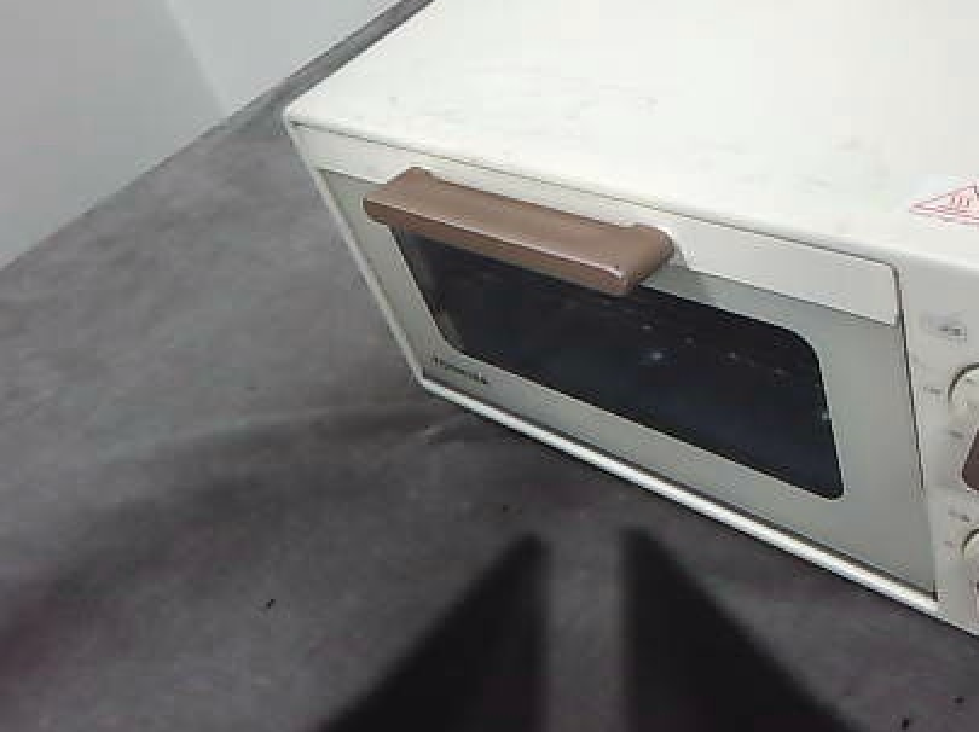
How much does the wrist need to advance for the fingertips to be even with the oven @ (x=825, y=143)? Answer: approx. 0.238 metres
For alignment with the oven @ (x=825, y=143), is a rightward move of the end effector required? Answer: yes
